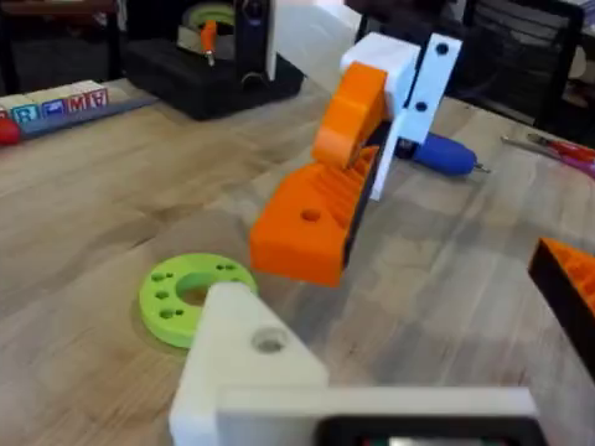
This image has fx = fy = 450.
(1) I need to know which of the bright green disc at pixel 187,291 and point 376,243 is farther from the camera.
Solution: point 376,243
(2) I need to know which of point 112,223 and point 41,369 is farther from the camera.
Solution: point 112,223
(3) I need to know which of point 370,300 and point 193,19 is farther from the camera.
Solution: point 193,19
